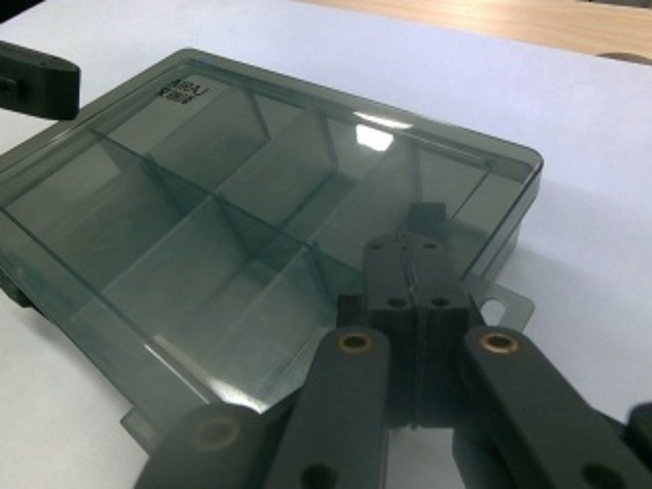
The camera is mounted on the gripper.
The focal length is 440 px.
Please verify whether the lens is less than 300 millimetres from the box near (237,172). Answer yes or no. Yes
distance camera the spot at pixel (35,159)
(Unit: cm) 20.8
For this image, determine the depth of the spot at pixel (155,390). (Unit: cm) 12.4
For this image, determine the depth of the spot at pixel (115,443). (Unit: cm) 16.4
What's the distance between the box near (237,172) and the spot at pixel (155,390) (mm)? 87
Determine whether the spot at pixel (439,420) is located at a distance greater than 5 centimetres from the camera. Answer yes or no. Yes
